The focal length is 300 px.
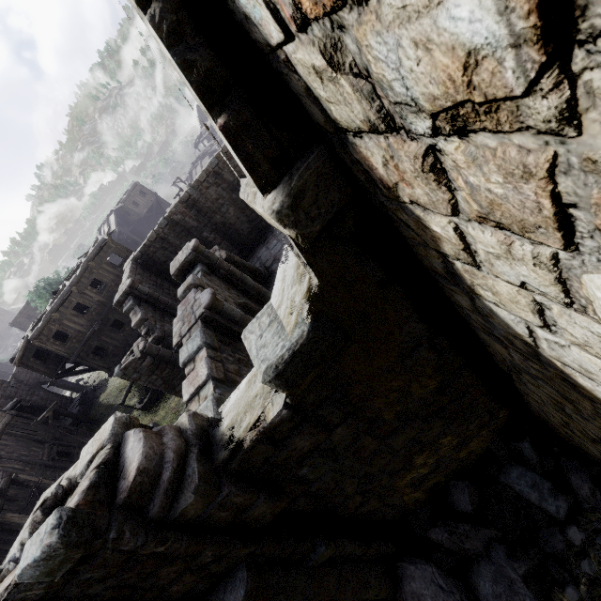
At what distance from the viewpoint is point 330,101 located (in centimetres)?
137

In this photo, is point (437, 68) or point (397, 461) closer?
point (437, 68)

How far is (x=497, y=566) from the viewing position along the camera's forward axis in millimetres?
4660

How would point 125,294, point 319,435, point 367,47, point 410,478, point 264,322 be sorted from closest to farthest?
point 367,47
point 264,322
point 319,435
point 410,478
point 125,294

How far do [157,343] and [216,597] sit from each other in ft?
45.3

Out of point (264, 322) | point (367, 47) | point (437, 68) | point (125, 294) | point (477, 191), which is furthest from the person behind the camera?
point (125, 294)

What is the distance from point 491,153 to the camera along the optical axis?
0.92m

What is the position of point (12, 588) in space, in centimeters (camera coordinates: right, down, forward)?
(-215, 215, 224)

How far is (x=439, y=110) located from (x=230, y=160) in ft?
69.8

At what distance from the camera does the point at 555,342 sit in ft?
5.93

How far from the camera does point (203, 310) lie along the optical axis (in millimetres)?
7699

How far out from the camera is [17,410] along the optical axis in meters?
21.7

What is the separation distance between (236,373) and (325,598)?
402cm

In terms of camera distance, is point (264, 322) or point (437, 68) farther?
point (264, 322)

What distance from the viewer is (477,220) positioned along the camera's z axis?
129 cm

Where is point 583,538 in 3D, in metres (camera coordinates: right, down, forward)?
(4.25, 3.57, 4.51)

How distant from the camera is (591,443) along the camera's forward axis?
367 centimetres

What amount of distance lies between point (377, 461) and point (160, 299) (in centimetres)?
1660

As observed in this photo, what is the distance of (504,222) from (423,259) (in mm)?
1231

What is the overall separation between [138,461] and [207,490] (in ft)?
2.24

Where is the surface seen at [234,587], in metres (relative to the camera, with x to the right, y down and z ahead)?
(-0.72, 3.13, 3.27)

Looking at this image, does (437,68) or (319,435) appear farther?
(319,435)

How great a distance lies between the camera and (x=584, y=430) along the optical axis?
3320mm
